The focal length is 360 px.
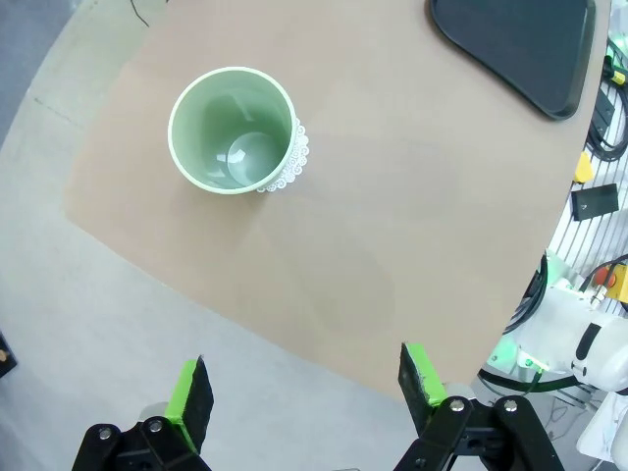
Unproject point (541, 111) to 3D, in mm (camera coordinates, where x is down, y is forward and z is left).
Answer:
(-184, 397, -325)

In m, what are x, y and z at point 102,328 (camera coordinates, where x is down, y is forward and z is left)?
(0.323, 1.176, 0.780)

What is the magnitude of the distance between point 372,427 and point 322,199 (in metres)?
1.210

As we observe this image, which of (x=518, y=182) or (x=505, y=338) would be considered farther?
(x=505, y=338)

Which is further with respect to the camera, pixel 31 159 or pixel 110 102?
pixel 31 159

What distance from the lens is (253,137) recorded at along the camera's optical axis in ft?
1.230

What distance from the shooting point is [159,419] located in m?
0.090

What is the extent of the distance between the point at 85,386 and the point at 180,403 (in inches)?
58.75

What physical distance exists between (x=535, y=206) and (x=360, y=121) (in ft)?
0.866

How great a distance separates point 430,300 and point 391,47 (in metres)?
0.311

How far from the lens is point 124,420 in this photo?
1208 mm

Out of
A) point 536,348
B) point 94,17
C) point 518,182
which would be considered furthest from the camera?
point 94,17

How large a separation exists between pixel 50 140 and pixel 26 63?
1.553ft

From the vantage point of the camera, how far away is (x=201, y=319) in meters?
1.200

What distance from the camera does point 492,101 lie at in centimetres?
39.4

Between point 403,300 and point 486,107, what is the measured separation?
0.268 meters

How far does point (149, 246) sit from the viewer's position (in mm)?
375

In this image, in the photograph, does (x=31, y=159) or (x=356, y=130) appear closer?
(x=356, y=130)

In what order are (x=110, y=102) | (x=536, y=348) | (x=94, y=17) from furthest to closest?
(x=94, y=17)
(x=536, y=348)
(x=110, y=102)

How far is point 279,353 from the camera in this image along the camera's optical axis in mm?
1227

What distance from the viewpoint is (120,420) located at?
47.52 inches

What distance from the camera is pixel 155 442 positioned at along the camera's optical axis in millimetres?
81

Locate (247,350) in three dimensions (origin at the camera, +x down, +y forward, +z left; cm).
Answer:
(38.3, 121.9, 21.3)
